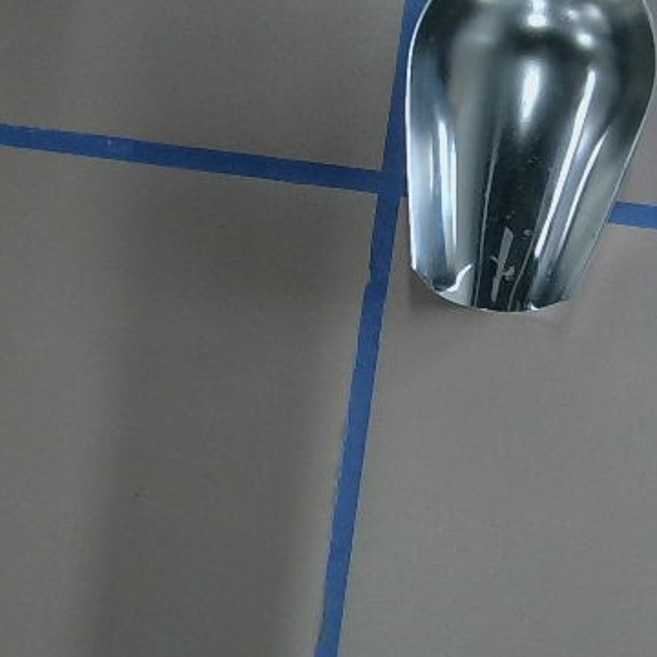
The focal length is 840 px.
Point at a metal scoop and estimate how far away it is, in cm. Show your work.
Position in the image: (531, 59)
Edges: (410, 68), (652, 89)
Size in pixels = sqrt((652 - 410)^2 + (89 - 68)^2) = 243 px
Real size: about 9.6 cm
Distance from the camera = focal length * real size / size in pixels = 840 * 9.6 / 243 = 33.2 cm
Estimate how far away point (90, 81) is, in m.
0.375
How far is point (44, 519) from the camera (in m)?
0.373
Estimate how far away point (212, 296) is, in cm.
37.2
